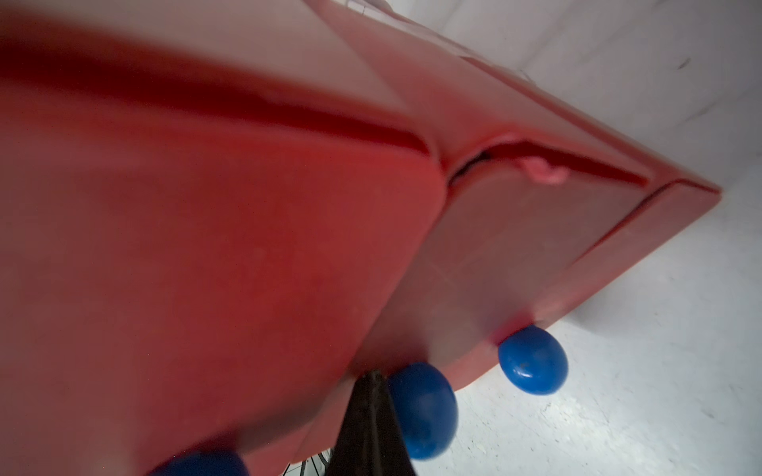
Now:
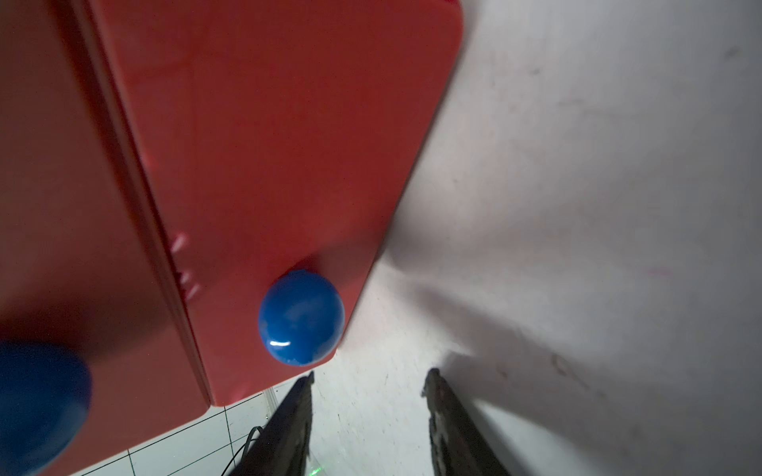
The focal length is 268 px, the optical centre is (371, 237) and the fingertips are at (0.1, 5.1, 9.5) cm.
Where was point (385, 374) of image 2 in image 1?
[547, 403]
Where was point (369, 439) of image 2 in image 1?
[505, 455]
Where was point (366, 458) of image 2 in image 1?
[498, 471]
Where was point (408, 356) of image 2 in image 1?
[586, 391]
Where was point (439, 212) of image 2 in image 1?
[648, 293]
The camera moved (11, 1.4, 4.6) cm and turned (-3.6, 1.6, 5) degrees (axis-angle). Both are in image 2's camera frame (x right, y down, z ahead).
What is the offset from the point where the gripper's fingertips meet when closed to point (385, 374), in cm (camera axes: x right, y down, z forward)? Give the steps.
Same point in image 1: (547, 403)
Lens distortion: small
Corrected for the turn = (547, 403) rotated by (3.6, -1.6, -5) degrees = (543, 363)
Shift in x = 543 − 385 = 158 px
Pixels from centre = 543 − 371 = 172 px
Depth = (focal length × move right − pixels from centre × move ahead) ÷ shift = (268 × 11 − 172 × 4.6) ÷ 158 = (2948 − 791.2) ÷ 158 = 2156.8 ÷ 158 = 13.7 cm
Right of the camera ≈ 0.7 cm
Down from the camera ≈ 6.5 cm
Offset = (right, down, depth) − fingertips = (0.7, 6.5, 13.7) − (0.1, 5.1, 9.5) = (0.6, 1.4, 4.2) cm
Would closing now pinch that exact spot? no
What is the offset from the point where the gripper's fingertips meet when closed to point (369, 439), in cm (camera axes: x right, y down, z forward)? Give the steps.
Same point in image 1: (505, 455)
Lens distortion: small
Corrected for the turn = (505, 455) rotated by (3.6, -1.6, -5) degrees = (507, 414)
Shift in x = 507 − 369 = 138 px
Pixels from centre = 507 − 371 = 136 px
Depth = (focal length × move right − pixels from centre × move ahead) ÷ shift = (268 × 11 − 136 × 4.6) ÷ 138 = (2948 − 625.6) ÷ 138 = 2322.4 ÷ 138 = 16.8 cm
Right of the camera ≈ -0.1 cm
Down from the camera ≈ 11.8 cm
Offset = (right, down, depth) − fingertips = (-0.1, 11.8, 16.8) − (0.1, 5.1, 9.5) = (-0.2, 6.7, 7.3) cm
Would closing now pinch that exact spot? no
